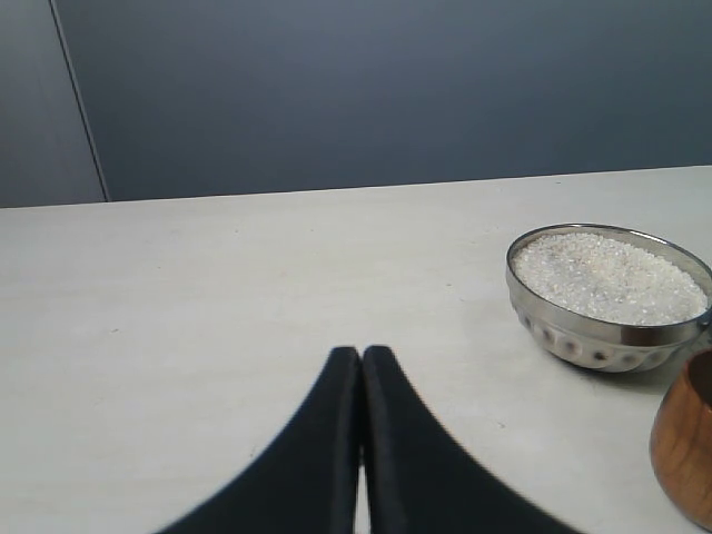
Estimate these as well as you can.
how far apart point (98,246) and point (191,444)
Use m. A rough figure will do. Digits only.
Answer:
0.32
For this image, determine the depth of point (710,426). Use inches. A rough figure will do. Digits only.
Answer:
10
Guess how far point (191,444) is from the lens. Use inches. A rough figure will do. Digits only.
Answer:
14
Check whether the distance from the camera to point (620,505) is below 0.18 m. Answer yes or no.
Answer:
no
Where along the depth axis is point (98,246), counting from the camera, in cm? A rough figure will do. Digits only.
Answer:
58
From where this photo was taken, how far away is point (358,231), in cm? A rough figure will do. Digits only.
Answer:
59
